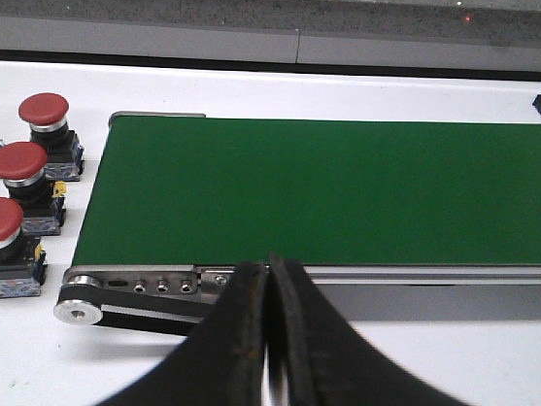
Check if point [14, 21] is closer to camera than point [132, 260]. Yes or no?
No.
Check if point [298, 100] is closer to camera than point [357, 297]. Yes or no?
No.
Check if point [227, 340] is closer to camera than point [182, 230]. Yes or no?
Yes.
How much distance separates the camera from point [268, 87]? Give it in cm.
55.3 cm.
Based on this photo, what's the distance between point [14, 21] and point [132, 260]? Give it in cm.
38.0 cm.
